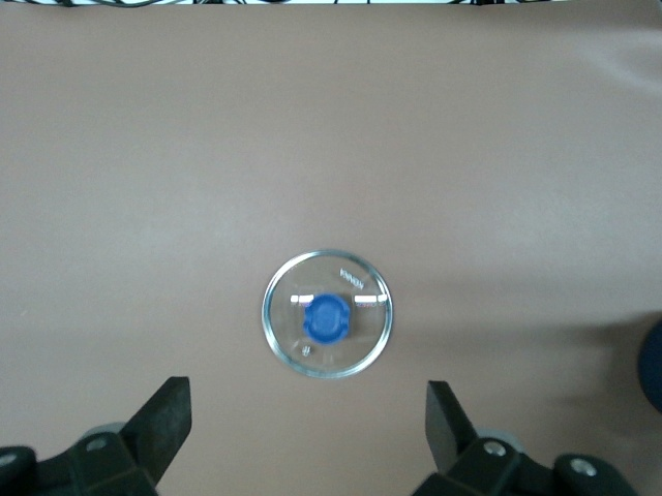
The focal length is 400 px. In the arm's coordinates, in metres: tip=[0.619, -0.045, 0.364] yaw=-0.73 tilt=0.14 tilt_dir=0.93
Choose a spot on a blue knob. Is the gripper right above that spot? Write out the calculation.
Blue knob: pixel (327, 312)
Where the gripper would land: (329, 317)
Error right in the picture ≈ -0.003 m
Error up in the picture ≈ 0.007 m
Picture right, in the arm's axes = (cos(yaw), sin(yaw)) = (cos(-0.73), sin(-0.73)) = (0.745, -0.667)
Picture up, in the arm's axes = (-sin(yaw), cos(yaw)) = (0.667, 0.745)
Move = error right · picture right + error up · picture up = -0.003 · (0.745, -0.667) + 0.007 · (0.667, 0.745) = (0.002, 0.007) m
Goal = tip + move = (0.619, -0.045) + (0.002, 0.007) = (0.621, -0.038) m
Distance to move = √(0.002² + 0.007²) = 0.007 m
Lined up (within 0.02 m)? 0.007 < 0.02, so yes
